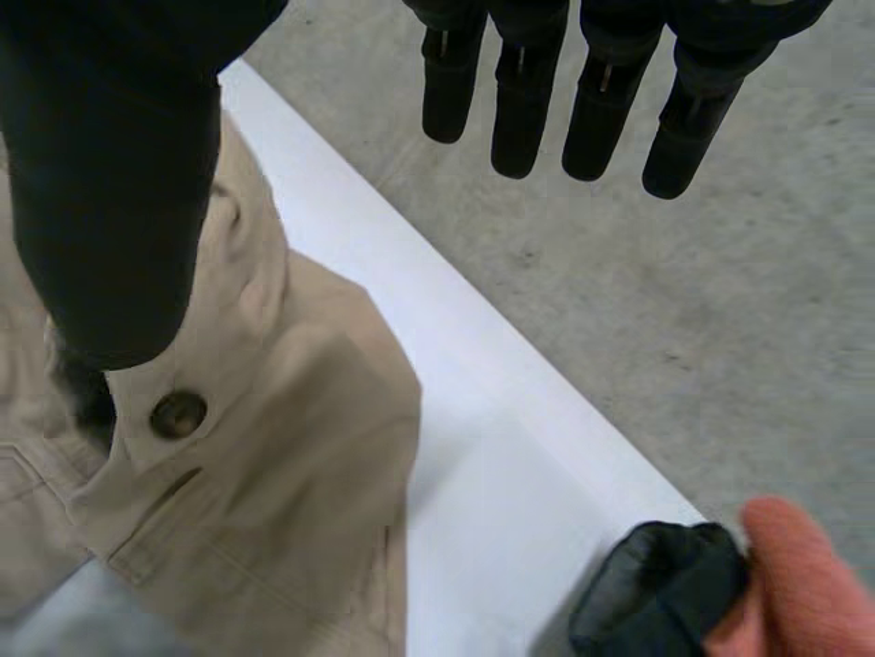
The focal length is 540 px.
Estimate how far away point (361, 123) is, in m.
0.706
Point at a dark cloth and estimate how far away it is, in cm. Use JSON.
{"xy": [656, 608], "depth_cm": 25.4}
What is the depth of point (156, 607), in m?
0.215
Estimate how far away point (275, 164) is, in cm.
57.3
